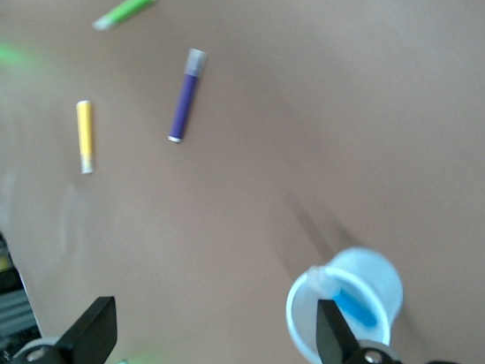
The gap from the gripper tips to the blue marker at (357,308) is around 0.193 m.
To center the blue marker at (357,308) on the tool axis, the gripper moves 0.116 m to the right and 0.071 m down.
